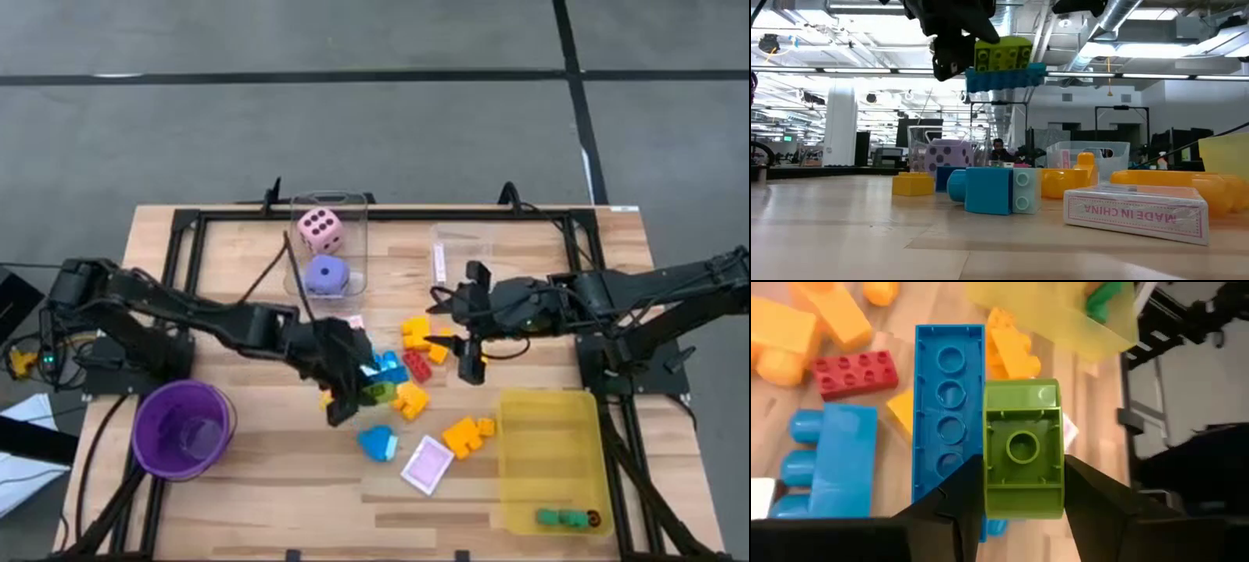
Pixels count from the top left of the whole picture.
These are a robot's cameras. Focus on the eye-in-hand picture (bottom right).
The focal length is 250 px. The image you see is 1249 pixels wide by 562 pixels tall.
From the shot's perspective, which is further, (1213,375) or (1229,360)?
(1229,360)

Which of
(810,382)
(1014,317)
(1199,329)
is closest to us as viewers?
(810,382)

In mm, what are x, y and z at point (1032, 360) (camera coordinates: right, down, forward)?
(37, -77, 304)

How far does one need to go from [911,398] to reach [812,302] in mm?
110

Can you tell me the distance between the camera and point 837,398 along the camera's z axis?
0.220m

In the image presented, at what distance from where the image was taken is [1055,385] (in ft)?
0.340

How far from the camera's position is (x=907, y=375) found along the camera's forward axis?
0.261 meters

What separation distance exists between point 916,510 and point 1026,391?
6.3 cm

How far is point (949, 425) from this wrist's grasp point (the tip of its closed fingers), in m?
0.047

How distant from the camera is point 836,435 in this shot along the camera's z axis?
18.9 cm

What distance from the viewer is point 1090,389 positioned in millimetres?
383

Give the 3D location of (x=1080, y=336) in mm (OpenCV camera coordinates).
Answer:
(108, -121, 342)

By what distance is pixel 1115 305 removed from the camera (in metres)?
0.403

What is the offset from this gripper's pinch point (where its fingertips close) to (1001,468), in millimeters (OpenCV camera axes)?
(-10, -1, -5)

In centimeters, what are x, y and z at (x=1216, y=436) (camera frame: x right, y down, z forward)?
(54.5, 3.0, 63.3)

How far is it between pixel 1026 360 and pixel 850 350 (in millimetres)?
185

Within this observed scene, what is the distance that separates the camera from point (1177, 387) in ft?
7.197

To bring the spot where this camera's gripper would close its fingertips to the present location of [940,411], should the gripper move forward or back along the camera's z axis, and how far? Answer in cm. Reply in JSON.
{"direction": "forward", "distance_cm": 2.3}

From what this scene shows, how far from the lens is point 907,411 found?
219mm

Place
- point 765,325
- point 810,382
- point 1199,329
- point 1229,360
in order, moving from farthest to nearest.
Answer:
point 1229,360, point 1199,329, point 810,382, point 765,325

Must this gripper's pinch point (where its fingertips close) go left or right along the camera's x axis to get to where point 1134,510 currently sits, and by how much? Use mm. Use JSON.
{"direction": "right", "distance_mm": 22}

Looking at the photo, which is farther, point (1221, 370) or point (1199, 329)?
point (1221, 370)

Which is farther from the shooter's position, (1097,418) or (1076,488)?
(1097,418)

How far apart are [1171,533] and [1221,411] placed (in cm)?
314.9

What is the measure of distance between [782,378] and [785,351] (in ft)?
0.067

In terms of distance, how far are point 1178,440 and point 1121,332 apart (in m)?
1.998

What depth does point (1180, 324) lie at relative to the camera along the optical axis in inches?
22.18
